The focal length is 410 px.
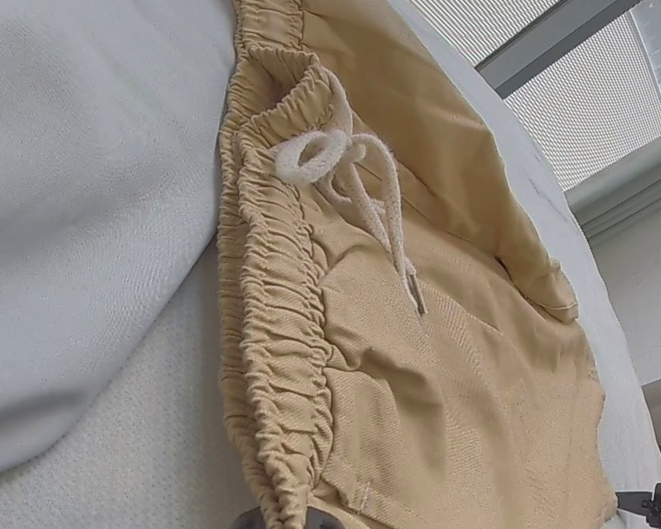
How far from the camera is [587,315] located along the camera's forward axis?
0.613 meters

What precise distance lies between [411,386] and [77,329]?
0.109 meters

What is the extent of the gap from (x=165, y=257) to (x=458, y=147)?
0.181 metres

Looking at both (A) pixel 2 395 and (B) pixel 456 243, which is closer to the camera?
(A) pixel 2 395

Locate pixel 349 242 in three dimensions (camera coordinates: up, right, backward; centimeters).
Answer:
(0.8, 0.7, -15.3)

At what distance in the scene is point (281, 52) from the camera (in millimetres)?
157

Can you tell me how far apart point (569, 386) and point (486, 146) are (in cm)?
25.3

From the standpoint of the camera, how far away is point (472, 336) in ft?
0.758

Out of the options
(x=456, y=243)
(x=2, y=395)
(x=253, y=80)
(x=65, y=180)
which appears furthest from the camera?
(x=456, y=243)

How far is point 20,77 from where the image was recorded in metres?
0.072

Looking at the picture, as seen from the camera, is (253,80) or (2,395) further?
(253,80)

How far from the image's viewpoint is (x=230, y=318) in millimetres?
107

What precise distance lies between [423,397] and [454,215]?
0.149 meters

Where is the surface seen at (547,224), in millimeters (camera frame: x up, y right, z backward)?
(74, 387, -686)

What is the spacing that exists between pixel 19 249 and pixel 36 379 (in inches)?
1.11

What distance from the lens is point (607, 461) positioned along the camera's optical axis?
0.391 metres

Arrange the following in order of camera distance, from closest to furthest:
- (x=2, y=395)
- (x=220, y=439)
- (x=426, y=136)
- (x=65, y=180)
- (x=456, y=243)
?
1. (x=2, y=395)
2. (x=65, y=180)
3. (x=220, y=439)
4. (x=426, y=136)
5. (x=456, y=243)

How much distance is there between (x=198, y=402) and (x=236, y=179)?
7.3 cm

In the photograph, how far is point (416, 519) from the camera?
119mm

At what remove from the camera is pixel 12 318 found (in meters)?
0.066

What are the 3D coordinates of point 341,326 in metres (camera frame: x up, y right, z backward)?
(-0.019, 0.003, -0.122)

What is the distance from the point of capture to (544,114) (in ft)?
4.927
